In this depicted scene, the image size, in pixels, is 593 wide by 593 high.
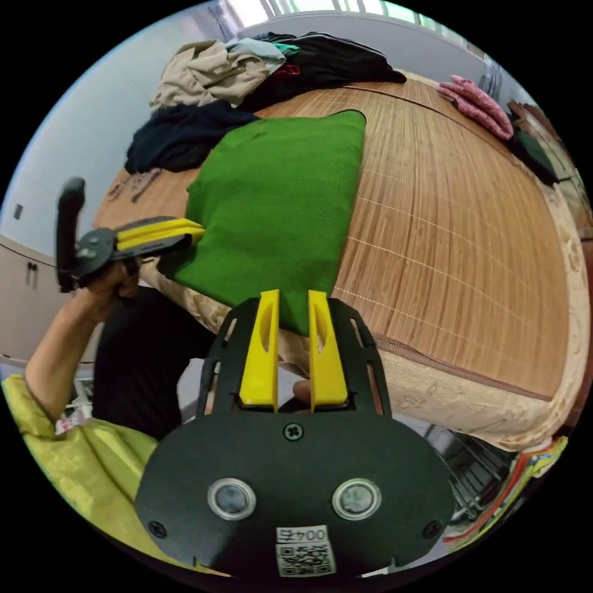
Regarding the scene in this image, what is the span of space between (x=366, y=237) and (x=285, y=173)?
5.38 inches

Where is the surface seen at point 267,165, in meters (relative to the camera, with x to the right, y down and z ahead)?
(-0.044, -0.190, 0.197)

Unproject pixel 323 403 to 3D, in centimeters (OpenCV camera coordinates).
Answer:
(1.0, 4.0, 6.0)

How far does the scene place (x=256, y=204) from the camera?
0.198 metres

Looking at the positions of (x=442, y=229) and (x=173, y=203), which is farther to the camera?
(x=173, y=203)

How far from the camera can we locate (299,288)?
0.598 ft

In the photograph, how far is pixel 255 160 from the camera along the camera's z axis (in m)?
0.201

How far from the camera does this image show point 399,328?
176mm

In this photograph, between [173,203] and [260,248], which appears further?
[173,203]

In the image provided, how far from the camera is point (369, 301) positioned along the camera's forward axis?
0.620 feet

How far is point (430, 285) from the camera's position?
176 mm

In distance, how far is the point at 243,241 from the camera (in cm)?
20.1

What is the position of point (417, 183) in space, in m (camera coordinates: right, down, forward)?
(0.195, -0.191, 0.201)

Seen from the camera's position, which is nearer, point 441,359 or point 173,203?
point 441,359

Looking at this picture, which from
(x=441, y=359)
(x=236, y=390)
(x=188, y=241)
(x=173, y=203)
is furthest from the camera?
(x=173, y=203)

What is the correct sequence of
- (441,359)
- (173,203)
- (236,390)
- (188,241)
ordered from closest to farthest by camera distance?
1. (236,390)
2. (441,359)
3. (188,241)
4. (173,203)

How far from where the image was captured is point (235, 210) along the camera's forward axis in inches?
8.04

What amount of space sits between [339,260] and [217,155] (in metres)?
0.289

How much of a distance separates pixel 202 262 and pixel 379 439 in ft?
0.824

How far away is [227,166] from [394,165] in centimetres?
27.9

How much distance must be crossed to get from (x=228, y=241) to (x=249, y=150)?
0.165m

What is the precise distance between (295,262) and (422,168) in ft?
0.978

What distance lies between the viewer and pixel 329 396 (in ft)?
0.200
